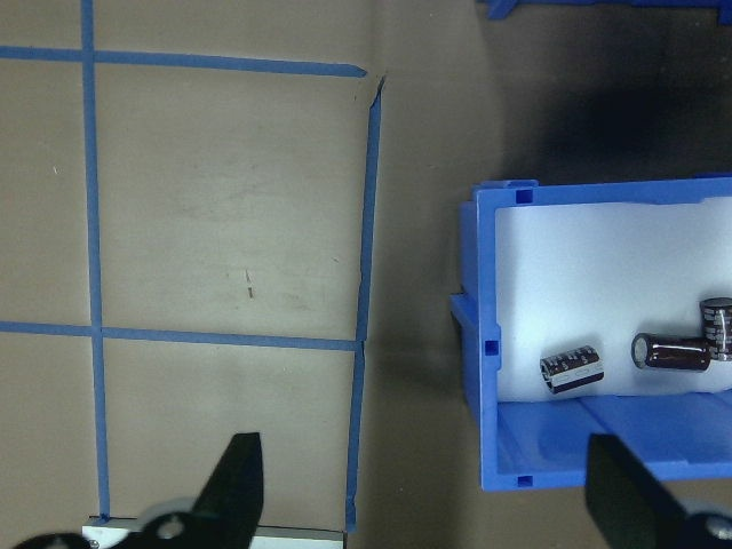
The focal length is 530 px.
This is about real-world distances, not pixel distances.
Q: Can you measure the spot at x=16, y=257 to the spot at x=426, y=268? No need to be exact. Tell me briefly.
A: About 363 millimeters.
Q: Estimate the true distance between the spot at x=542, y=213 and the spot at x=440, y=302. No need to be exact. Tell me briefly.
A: Roughly 116 millimeters in a straight line.
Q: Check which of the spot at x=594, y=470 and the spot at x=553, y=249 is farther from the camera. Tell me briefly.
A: The spot at x=553, y=249 is the more distant one.
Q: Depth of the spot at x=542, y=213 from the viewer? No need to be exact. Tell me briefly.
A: Close to 435 millimeters.
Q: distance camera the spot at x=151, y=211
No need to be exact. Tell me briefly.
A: Looks like 460 millimeters.
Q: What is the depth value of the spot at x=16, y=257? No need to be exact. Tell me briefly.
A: Approximately 467 millimeters.
